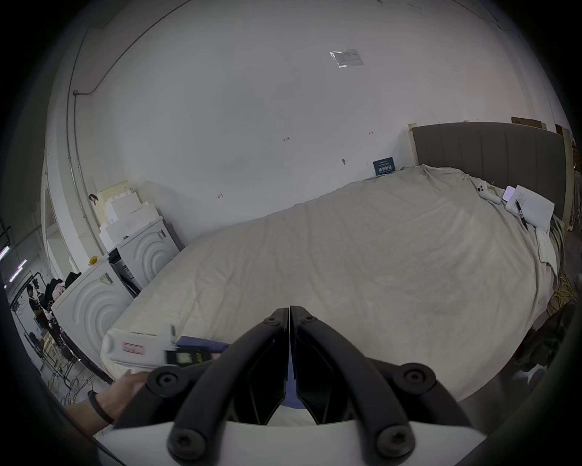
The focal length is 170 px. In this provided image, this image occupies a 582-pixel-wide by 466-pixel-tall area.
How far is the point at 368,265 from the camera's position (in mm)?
423

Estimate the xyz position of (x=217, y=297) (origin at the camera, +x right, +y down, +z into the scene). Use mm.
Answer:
(-246, 213, 521)

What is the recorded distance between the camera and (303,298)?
1.338ft

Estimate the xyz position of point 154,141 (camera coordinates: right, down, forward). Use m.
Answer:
(-1.227, -0.820, 1.077)

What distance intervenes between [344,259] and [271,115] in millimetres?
1105

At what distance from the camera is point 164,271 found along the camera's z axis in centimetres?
93.2

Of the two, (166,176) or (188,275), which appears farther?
(166,176)

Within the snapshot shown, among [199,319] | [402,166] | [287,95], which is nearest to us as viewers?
[199,319]

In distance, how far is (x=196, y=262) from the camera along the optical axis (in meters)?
0.863

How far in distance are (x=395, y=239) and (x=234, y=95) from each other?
53.43 inches

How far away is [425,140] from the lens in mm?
811

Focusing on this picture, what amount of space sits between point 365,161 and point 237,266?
44.13 inches

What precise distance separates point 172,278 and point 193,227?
0.746 metres

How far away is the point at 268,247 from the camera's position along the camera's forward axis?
0.727 m

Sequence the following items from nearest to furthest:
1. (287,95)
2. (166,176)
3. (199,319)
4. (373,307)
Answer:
1. (373,307)
2. (199,319)
3. (287,95)
4. (166,176)

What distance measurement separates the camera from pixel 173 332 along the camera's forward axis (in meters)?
0.412

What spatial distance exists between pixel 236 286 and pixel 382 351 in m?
0.465

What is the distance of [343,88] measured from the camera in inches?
36.12

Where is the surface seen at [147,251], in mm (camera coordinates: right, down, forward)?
(-1102, 142, 1017)

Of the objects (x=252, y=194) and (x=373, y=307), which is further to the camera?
(x=252, y=194)

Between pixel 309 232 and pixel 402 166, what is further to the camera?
pixel 402 166

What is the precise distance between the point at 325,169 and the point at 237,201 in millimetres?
716

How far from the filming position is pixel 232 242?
0.947 meters
